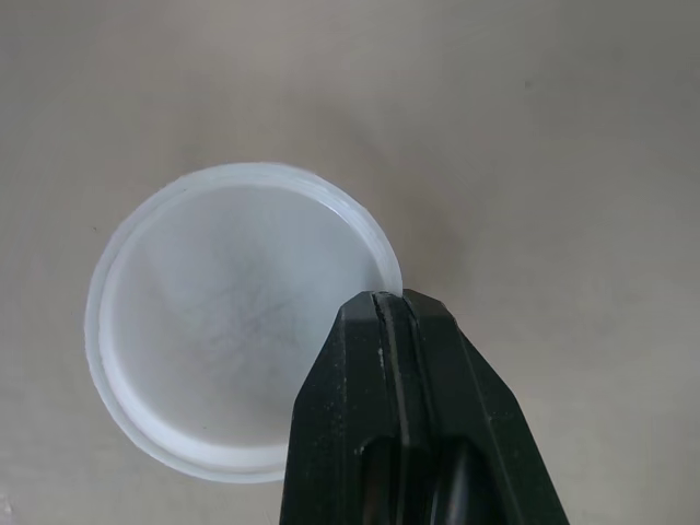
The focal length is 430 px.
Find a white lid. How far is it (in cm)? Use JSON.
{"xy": [222, 283], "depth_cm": 10.1}
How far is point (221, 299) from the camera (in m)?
0.102
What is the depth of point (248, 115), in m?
0.104
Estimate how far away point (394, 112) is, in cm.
10.7
